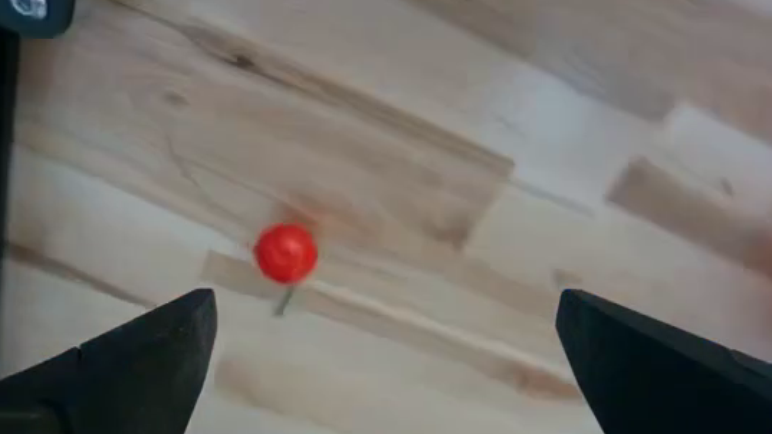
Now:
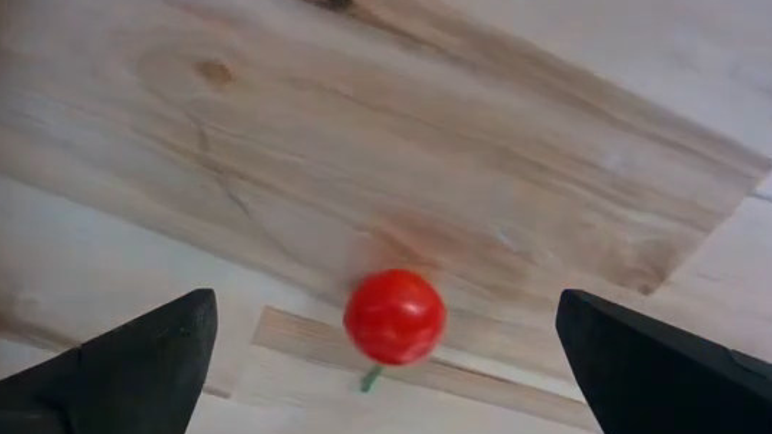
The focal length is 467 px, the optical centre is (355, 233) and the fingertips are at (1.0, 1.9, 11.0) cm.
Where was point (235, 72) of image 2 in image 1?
[189, 100]
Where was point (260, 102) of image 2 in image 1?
[204, 118]
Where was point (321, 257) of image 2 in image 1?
[243, 216]
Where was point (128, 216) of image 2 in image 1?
[124, 187]
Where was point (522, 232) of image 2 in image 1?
[370, 203]
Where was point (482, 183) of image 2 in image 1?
[339, 170]
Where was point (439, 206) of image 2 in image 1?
[314, 184]
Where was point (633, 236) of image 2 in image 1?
[439, 207]
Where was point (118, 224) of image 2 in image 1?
[118, 192]
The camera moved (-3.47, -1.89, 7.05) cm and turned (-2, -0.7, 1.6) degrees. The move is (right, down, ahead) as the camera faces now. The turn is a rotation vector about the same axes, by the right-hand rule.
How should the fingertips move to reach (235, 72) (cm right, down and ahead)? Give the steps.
In image 1: (189, 100)
Lens distortion: small
Corrected for the turn = (189, 100) rotated by (2, 0.7, -1.6) degrees = (190, 87)
Parallax in x = 190 − 235 = -45 px
Pixels from centre = 190 − 355 = -165 px
Depth = (focal length × move right − pixels from centre × move ahead) / parallax = (467 × (-3.47) − (-165) × 7.05) / (-45) = (-1620.49 − (-1163.25)) / (-45) = -457.24 / (-45) = 10.2 cm
Right of the camera = (x − centre x) × depth / focal length = (235 − 355) × 10.2 / 467 = -2.6 cm
Down from the camera = (y − centre y) × depth / focal length = (72 − 233) × 10.2 / 467 = -3.5 cm
From the fingertips = (right, down, depth) − fingertips = (-2.6, -3.5, 10.2) − (1.0, 1.9, 11.0) = (-3.6, -5.4, -0.8) cm
Is that point where the fingertips would close? no
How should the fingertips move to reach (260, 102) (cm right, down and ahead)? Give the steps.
In image 1: (204, 118)
Lens distortion: small
Corrected for the turn = (204, 118) rotated by (2, 0.7, -1.6) degrees = (206, 105)
Parallax in x = 206 − 260 = -54 px
Pixels from centre = 206 − 355 = -149 px
Depth = (focal length × move right − pixels from centre × move ahead) / parallax = (467 × (-3.47) − (-149) × 7.05) / (-54) = (-1620.49 − (-1050.45)) / (-54) = -570.04 / (-54) = 10.6 cm
Right of the camera = (x − centre x) × depth / focal length = (260 − 355) × 10.6 / 467 = -2.2 cm
Down from the camera = (y − centre y) × depth / focal length = (102 − 233) × 10.6 / 467 = -3.0 cm
From the fingertips = (right, down, depth) − fingertips = (-2.2, -3.0, 10.6) − (1.0, 1.9, 11.0) = (-3.2, -4.9, -0.4) cm
Is that point where the fingertips would close? no
